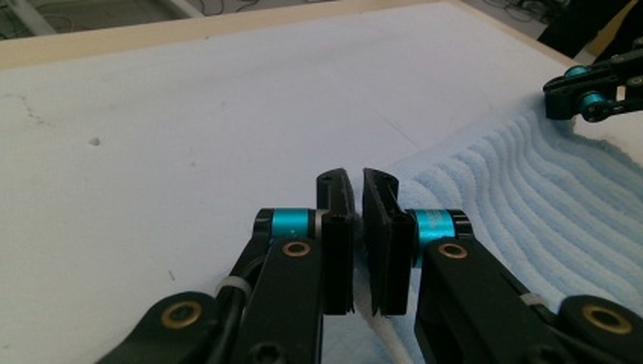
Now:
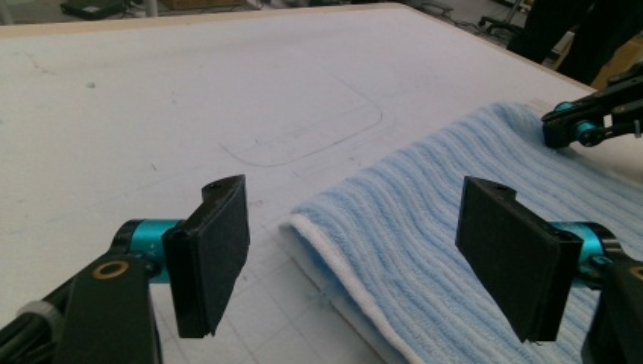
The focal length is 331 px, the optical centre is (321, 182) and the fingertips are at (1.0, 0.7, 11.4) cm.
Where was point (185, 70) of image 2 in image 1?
[205, 110]
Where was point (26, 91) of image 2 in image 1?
[18, 156]
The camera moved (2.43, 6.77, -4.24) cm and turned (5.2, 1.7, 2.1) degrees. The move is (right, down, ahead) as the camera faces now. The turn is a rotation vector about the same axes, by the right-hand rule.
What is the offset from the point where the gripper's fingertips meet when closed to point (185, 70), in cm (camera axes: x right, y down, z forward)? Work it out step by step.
Match in image 1: (205, 110)
Lens distortion: small
Corrected for the turn = (205, 110) rotated by (-5.2, -1.7, -2.1) degrees = (194, 145)
Parallax in y = 145 - 70 = 75 px
Pixels from centre = 145 - 182 = -37 px
Depth = (focal length * move down - pixels from centre * move ahead) / parallax = (331 * 6.77 - (-37) * (-4.24)) / 75 = (2240.87 - 156.88) / 75 = 2083.99 / 75 = 27.8 cm
Right of the camera = (x - centre x) * depth / focal length = (185 - 321) * 27.8 / 331 = -11.4 cm
Down from the camera = (y - centre y) * depth / focal length = (70 - 182) * 27.8 / 331 = -9.4 cm
Offset = (right, down, depth) - fingertips = (-11.4, -9.4, 27.8) - (1.0, 0.7, 11.4) = (-12.4, -10.1, 16.4) cm
Between the fingers? no
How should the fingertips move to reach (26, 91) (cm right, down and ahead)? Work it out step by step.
Match in image 1: (18, 156)
Lens distortion: small
Corrected for the turn = (18, 156) rotated by (-5.2, -1.7, -2.1) degrees = (0, 197)
Parallax in y = 197 - 91 = 106 px
Pixels from centre = 197 - 182 = 15 px
Depth = (focal length * move down - pixels from centre * move ahead) / parallax = (331 * 6.77 - 15 * (-4.24)) / 106 = (2240.87 - (-63.6)) / 106 = 2304.47 / 106 = 21.7 cm
Right of the camera: about -19.6 cm
Down from the camera: about -6.0 cm
Offset = (right, down, depth) - fingertips = (-19.6, -6.0, 21.7) - (1.0, 0.7, 11.4) = (-20.6, -6.7, 10.3) cm
Between the fingers? no
